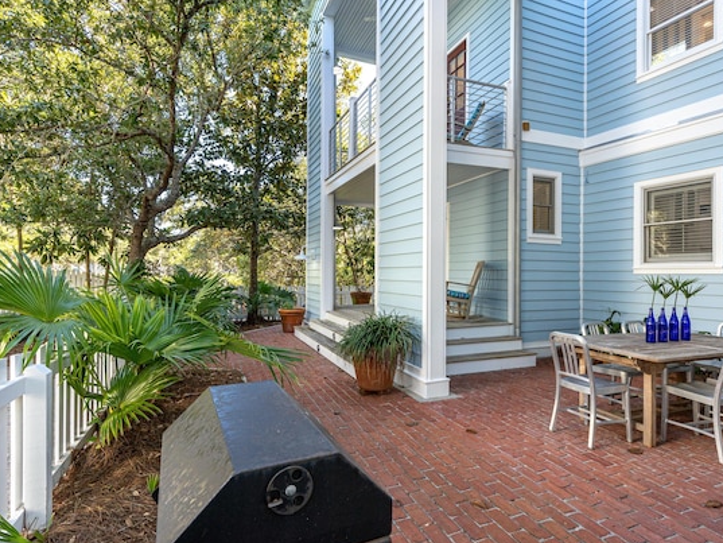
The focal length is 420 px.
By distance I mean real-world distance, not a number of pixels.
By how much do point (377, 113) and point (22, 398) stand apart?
5849 millimetres

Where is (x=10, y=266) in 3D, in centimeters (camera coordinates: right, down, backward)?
(-206, -3, -252)

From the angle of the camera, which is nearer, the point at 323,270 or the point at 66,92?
the point at 66,92

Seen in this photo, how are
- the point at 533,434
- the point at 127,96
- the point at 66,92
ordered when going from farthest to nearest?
1. the point at 127,96
2. the point at 66,92
3. the point at 533,434

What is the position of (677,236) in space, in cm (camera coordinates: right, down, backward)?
(468, -51, -609)

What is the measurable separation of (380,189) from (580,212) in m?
3.69

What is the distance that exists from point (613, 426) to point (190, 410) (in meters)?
4.41

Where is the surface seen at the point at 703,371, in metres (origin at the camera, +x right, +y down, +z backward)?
(3.77, 1.10, -4.53)

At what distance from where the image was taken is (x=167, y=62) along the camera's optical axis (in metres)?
6.85

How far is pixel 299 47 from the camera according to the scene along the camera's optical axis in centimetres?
1189

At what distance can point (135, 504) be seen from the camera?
2.39 metres

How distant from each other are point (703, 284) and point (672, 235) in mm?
891

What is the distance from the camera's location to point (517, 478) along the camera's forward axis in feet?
9.94

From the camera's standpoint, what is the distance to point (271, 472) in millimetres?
626

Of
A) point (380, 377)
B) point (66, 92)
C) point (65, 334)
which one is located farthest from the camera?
point (66, 92)

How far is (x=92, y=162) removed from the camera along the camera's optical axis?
26.3 ft

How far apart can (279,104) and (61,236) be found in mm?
6711

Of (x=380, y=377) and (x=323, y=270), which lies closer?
(x=380, y=377)

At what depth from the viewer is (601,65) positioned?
23.5 ft

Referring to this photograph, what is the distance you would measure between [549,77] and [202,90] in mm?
6356

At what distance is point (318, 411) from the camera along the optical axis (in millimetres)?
4648

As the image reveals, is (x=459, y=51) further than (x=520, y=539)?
Yes

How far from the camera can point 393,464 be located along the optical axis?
332cm
